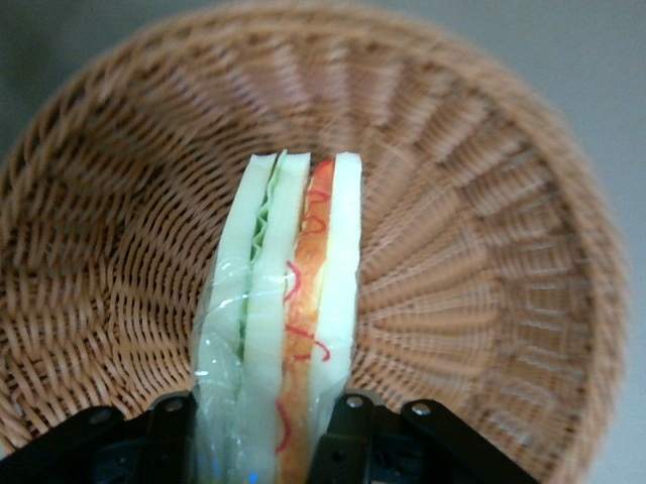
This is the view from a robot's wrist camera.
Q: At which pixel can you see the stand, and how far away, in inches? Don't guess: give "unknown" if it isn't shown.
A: unknown
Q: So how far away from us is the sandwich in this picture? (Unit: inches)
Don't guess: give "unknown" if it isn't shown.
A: About 5.1 in from the camera.
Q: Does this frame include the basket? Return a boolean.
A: True
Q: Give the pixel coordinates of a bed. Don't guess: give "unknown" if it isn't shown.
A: unknown
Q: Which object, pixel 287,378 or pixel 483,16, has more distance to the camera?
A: Pixel 483,16 is more distant.
